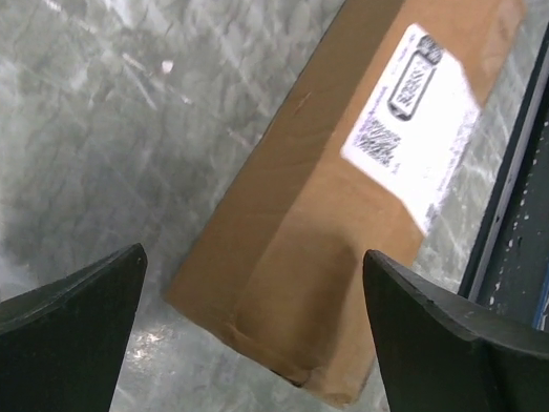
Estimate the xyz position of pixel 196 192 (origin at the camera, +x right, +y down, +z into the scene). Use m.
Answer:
(-0.040, -0.007, 0.213)

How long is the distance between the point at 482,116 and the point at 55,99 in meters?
0.304

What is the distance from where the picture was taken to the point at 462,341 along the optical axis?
7.5cm

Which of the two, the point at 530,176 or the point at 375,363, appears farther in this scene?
the point at 530,176

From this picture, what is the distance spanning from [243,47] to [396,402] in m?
0.191

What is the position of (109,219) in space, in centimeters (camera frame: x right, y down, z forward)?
(-7.7, 0.6, 19.1)

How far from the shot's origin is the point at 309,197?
15.3cm

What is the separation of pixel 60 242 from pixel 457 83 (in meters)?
0.197

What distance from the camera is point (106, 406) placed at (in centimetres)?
11.7

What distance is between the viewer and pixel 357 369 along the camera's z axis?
0.160 metres

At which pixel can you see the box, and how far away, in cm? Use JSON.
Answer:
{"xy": [354, 164], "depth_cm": 16.3}

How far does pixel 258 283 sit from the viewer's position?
14.2 cm

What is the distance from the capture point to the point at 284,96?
24.1 cm

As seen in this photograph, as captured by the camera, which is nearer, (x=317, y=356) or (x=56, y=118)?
(x=317, y=356)

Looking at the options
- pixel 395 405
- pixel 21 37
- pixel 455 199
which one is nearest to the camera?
pixel 395 405

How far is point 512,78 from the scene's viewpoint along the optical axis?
35.2 cm

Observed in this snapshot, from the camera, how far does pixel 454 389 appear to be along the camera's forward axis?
0.257 ft

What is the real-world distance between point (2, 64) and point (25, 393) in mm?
152
